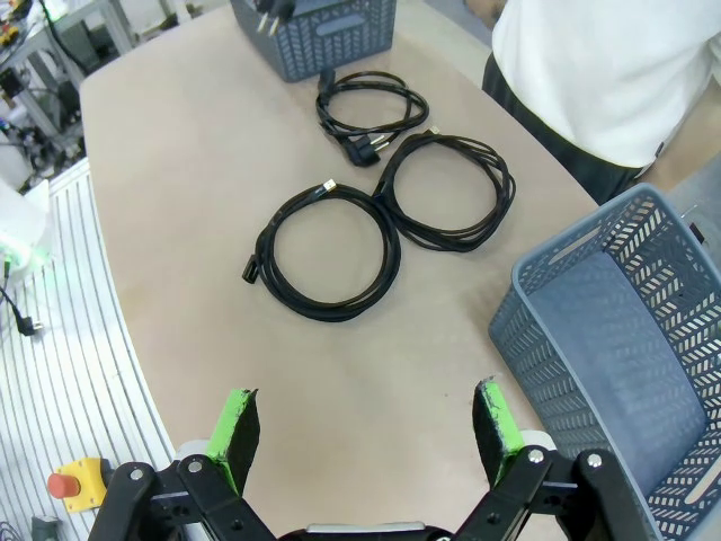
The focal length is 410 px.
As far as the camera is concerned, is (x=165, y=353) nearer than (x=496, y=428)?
No

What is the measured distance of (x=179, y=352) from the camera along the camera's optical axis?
0.42m

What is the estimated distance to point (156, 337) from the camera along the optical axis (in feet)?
1.41

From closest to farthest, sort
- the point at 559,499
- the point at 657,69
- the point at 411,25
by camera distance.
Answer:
the point at 559,499
the point at 657,69
the point at 411,25

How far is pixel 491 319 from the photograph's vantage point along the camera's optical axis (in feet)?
1.30

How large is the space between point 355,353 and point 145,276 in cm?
27.9

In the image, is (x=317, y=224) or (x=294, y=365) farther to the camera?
(x=317, y=224)

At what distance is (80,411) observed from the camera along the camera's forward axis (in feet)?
1.73

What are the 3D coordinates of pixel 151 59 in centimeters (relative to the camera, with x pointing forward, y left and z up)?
(65.8, 41.9, 43.9)

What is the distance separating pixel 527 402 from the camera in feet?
1.26

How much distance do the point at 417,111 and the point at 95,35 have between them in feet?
6.45

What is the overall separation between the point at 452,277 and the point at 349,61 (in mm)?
404

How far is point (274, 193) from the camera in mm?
502

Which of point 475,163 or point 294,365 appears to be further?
point 475,163

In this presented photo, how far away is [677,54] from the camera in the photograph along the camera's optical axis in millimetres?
325

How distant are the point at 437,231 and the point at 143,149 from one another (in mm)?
460

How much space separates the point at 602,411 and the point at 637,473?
9.0 cm

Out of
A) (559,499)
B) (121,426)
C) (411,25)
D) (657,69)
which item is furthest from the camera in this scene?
(411,25)

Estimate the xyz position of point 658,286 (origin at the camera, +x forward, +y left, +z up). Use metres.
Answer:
(0.386, -0.346, -0.009)

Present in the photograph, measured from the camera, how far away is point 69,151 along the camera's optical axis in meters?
1.71

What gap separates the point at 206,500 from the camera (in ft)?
0.26

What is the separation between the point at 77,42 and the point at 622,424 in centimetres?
241.1

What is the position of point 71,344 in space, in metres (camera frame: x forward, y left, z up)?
(0.574, 0.499, -0.113)
